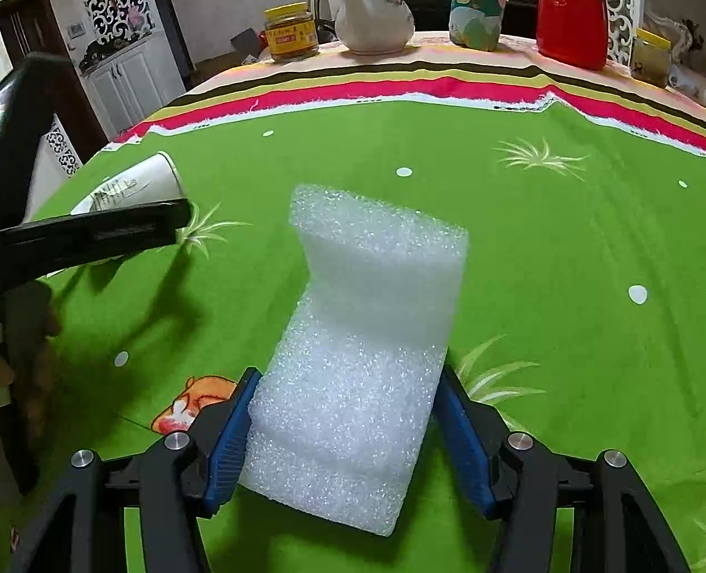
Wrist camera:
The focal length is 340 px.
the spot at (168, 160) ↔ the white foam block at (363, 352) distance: 208 millimetres
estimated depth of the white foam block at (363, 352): 97 millimetres
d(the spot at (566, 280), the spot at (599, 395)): 60 millimetres
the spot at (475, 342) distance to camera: 131 millimetres
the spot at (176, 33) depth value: 2637 millimetres
